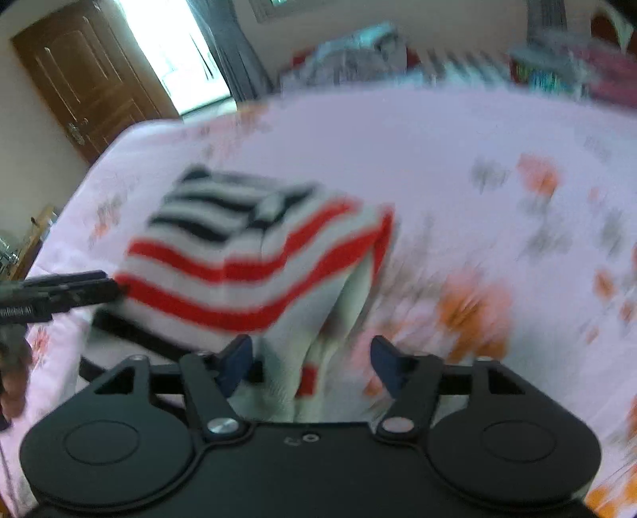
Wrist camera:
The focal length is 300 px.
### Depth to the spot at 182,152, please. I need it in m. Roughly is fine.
Roughly 0.46 m from the viewpoint.

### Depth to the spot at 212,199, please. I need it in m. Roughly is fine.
Roughly 0.28 m from the viewpoint.

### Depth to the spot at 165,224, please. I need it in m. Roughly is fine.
Roughly 0.26 m from the viewpoint.

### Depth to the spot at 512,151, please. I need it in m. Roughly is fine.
Roughly 0.26 m from the viewpoint.

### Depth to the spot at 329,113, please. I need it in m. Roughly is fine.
Roughly 0.39 m from the viewpoint.

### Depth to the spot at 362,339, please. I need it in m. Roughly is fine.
Roughly 0.20 m from the viewpoint.

